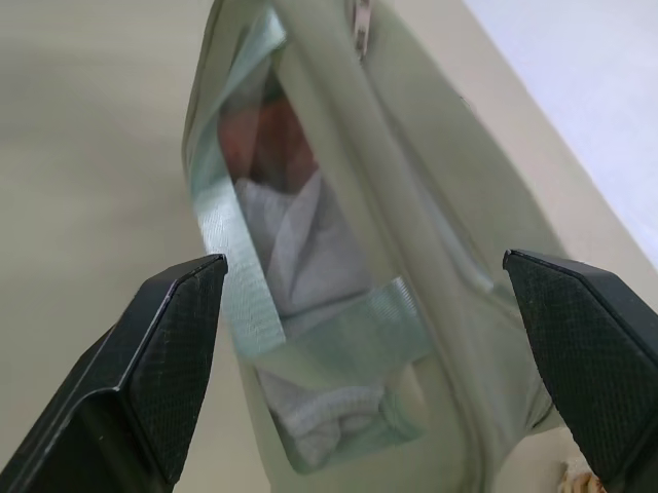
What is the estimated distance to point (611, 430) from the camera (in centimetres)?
6.6

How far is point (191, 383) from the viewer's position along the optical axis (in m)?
0.076

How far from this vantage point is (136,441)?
60 mm

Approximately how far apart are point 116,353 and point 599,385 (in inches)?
3.10

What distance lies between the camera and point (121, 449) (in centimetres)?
5.9

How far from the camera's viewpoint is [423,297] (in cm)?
11.5

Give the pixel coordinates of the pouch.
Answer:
[411, 205]

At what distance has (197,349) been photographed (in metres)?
0.080

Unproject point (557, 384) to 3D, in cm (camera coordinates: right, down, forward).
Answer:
(4.6, 2.7, 7.9)

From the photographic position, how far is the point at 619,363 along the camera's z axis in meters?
0.064

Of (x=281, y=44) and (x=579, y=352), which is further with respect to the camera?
(x=281, y=44)

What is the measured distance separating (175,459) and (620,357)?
7.5 cm

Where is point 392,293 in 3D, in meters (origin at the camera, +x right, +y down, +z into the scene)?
(0.019, 0.013, 0.113)

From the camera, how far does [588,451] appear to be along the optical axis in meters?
0.071

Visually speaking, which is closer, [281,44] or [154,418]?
[154,418]

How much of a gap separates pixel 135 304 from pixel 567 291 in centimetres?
8.0

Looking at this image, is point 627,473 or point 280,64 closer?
point 627,473
